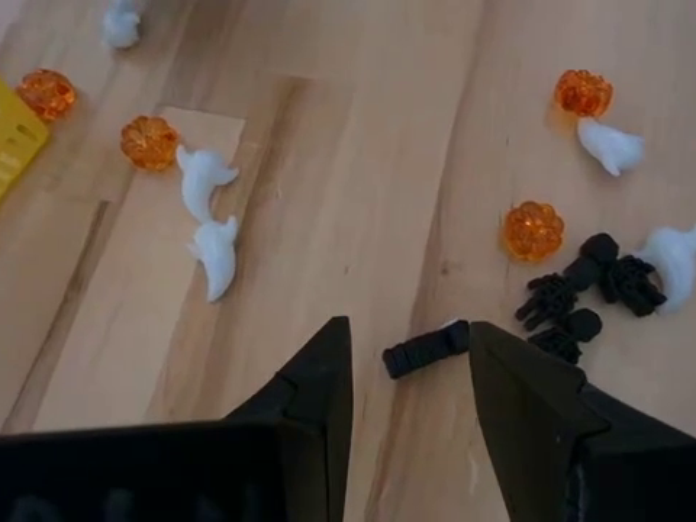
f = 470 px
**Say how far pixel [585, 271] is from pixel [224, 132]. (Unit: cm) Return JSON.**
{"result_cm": 16.4}

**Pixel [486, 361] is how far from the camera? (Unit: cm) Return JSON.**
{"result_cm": 9.3}

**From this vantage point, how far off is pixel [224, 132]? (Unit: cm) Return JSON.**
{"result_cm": 21.8}

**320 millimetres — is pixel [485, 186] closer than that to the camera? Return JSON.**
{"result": true}

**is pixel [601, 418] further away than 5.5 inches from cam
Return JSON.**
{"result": false}

